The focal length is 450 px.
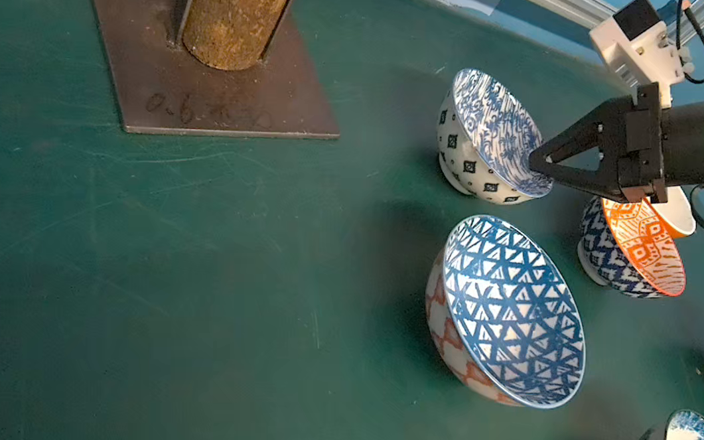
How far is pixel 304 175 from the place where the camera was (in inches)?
11.58

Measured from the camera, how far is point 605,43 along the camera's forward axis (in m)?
0.313

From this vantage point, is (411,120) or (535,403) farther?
(411,120)

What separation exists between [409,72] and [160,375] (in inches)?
12.23

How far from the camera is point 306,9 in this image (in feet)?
1.238

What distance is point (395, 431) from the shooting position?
0.798 ft

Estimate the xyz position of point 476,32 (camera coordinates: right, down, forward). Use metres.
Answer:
(0.152, -0.211, 0.522)

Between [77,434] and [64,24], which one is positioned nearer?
[77,434]

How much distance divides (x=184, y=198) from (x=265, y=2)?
0.374ft

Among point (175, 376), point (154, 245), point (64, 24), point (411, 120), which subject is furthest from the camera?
point (411, 120)

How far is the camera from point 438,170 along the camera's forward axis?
36.4 cm

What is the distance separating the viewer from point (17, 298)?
196mm

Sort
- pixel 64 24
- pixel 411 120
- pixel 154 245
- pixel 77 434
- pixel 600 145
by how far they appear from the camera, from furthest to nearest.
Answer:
pixel 411 120 > pixel 600 145 > pixel 64 24 > pixel 154 245 > pixel 77 434

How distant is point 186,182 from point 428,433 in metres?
0.187

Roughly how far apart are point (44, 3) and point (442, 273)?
0.858 feet

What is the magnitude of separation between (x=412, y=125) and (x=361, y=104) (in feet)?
0.163

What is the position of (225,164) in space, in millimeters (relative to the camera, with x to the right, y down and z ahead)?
(-72, -30, 271)

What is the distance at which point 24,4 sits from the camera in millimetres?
259

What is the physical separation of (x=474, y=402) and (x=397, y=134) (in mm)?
195

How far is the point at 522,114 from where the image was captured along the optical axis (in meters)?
0.388

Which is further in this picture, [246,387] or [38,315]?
[246,387]

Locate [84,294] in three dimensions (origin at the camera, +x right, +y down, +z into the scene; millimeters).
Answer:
(-114, 30, 207)

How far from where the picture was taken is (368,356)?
25.6 cm
